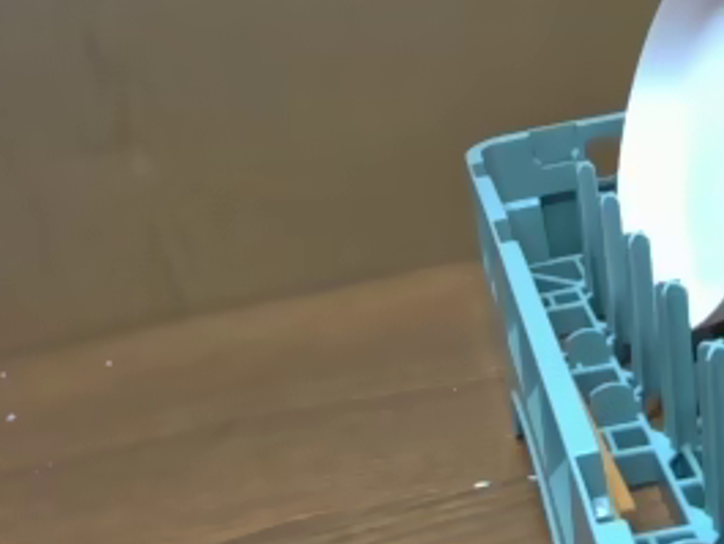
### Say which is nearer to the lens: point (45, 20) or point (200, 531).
point (200, 531)

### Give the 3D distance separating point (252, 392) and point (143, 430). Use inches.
2.6

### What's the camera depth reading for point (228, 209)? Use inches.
24.6

